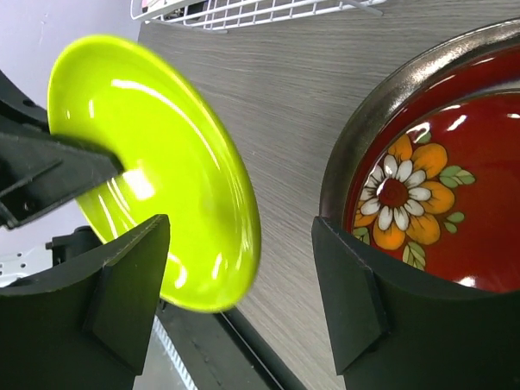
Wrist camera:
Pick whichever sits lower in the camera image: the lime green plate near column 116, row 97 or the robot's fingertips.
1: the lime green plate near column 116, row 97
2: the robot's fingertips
2
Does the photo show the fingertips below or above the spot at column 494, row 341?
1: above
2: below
1
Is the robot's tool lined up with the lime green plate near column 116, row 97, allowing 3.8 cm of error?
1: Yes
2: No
2
